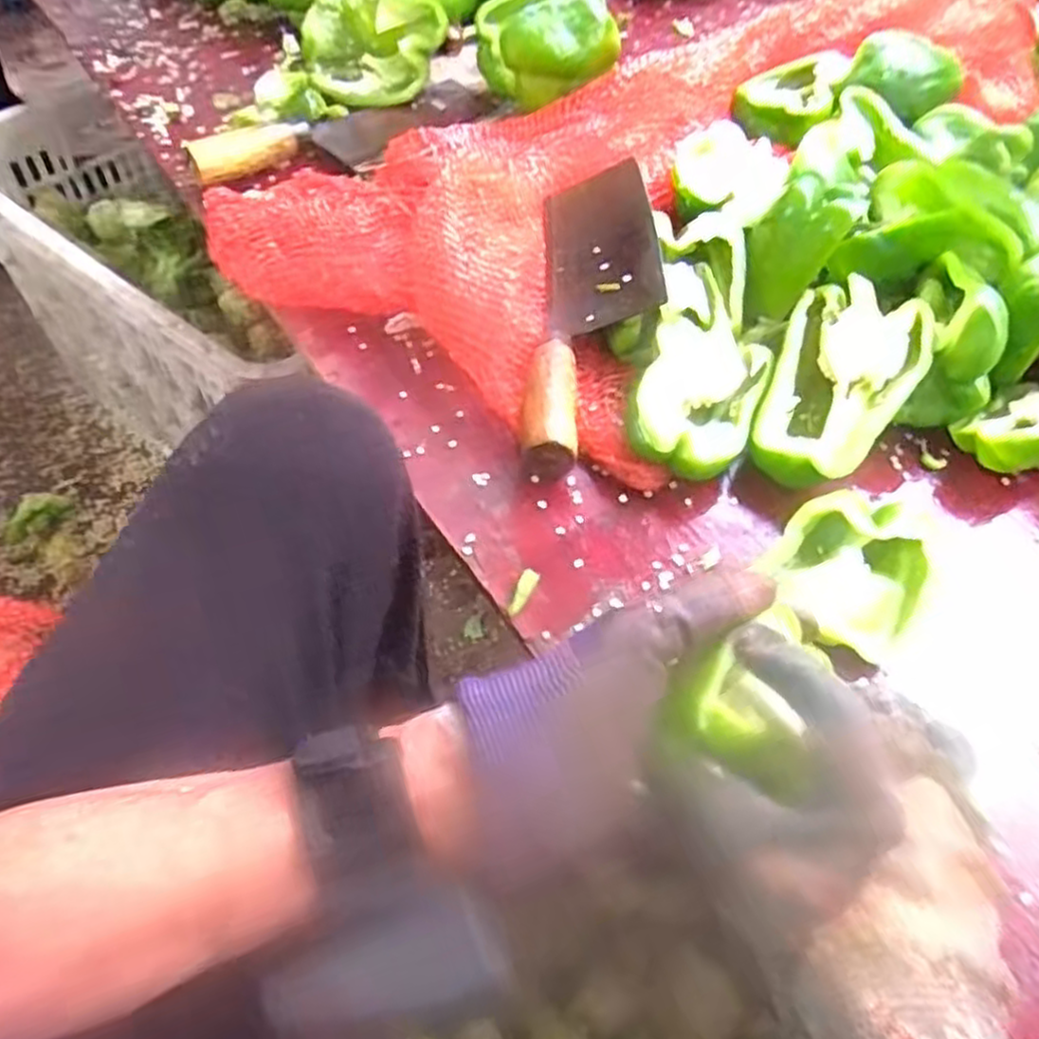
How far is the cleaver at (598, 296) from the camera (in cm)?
48.9
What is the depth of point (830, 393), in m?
0.417
